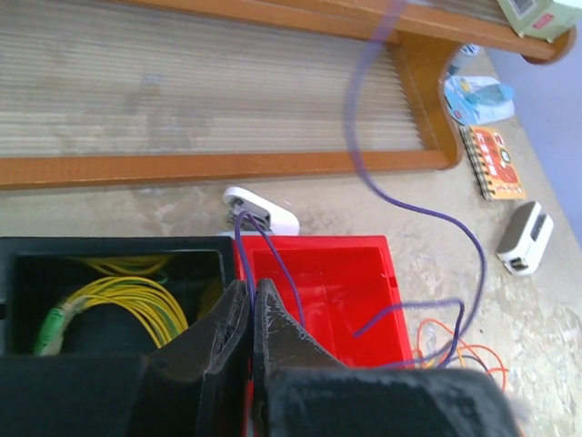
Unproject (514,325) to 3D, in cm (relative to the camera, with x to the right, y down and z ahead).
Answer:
(25.2, 12.1, 44.7)

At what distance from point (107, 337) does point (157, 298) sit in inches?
1.56

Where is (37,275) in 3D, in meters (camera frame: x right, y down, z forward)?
(-0.136, 0.030, 0.202)

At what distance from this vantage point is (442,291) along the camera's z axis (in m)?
0.412

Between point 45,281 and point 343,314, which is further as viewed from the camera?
point 343,314

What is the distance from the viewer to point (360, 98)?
0.449m

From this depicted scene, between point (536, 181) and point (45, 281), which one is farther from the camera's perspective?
point (536, 181)

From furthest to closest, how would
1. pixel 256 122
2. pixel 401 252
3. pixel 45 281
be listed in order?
1. pixel 401 252
2. pixel 256 122
3. pixel 45 281

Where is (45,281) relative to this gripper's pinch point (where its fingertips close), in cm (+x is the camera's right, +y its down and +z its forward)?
(-12.6, 0.9, 6.6)

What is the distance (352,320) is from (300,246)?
0.097 meters

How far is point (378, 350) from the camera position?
0.937 ft

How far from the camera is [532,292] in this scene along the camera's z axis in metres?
0.483

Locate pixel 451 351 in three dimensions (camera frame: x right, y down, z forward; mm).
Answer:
(156, 130, 384)

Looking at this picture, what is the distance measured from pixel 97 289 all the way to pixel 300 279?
6.17 inches

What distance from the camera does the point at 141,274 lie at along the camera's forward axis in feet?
0.851

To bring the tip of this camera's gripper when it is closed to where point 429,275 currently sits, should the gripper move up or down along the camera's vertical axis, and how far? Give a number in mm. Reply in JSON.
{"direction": "down", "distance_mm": 33}

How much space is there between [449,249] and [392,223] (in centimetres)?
8.1

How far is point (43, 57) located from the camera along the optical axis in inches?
11.55

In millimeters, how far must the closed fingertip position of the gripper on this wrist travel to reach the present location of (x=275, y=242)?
97

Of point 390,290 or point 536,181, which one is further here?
point 536,181

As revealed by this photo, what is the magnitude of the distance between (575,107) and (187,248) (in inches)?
24.48

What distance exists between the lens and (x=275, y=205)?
31.7cm

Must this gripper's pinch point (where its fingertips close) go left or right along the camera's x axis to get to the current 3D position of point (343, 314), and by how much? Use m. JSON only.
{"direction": "right", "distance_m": 0.056}

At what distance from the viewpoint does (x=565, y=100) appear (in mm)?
590

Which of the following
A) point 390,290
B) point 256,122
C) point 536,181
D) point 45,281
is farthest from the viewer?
point 536,181

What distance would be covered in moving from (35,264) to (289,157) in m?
0.215

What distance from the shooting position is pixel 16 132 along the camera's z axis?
0.267 metres
